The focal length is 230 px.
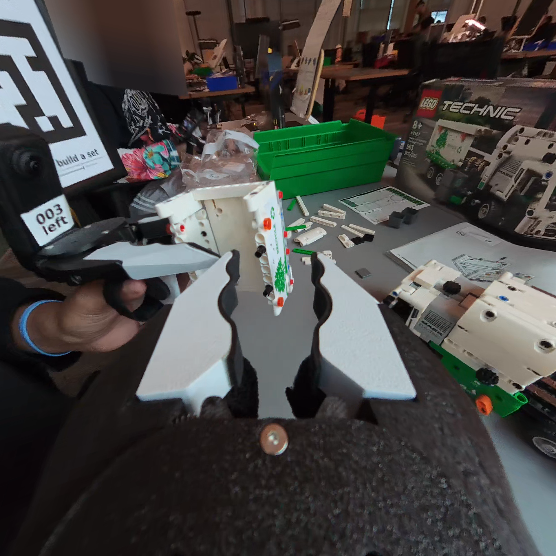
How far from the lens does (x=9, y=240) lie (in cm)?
18.6

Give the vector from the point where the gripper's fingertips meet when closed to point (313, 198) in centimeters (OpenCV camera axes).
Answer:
(8.3, -16.7, 38.3)

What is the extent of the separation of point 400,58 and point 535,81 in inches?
208.63

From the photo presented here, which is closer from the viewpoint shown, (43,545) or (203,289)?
(43,545)

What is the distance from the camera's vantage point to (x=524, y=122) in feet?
1.047

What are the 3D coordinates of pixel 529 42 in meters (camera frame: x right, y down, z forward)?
(3.850, -3.607, 3.567)

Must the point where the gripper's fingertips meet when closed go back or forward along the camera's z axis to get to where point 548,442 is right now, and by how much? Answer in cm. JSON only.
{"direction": "forward", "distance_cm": 2.3}

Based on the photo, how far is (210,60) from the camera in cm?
255.9

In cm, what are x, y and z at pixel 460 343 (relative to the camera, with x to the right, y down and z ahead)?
(15.2, 5.5, 19.5)

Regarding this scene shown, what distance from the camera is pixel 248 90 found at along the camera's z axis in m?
2.290

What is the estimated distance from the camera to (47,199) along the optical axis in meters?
0.189

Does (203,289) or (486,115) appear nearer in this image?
(203,289)

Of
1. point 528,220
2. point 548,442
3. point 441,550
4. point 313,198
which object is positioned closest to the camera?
point 441,550

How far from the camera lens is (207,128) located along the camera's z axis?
71.2cm

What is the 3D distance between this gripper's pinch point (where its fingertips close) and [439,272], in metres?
0.177

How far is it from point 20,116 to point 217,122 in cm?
103.3

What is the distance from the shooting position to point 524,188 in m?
0.340

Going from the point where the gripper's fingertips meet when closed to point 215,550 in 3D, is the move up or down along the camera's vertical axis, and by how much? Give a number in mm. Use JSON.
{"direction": "down", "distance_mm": 58}

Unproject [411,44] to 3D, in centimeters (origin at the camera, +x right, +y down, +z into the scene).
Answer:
(209.0, -366.5, 365.6)

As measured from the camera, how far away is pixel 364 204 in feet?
1.634

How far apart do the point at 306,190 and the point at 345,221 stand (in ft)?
0.457

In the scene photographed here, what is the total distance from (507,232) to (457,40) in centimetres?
593.0

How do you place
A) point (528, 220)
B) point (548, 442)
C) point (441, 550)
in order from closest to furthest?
point (441, 550), point (548, 442), point (528, 220)

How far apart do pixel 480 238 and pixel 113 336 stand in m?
0.532

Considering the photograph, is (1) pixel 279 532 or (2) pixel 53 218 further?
(2) pixel 53 218

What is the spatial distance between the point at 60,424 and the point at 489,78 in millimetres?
1848

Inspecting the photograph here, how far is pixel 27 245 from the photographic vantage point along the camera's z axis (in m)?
0.187
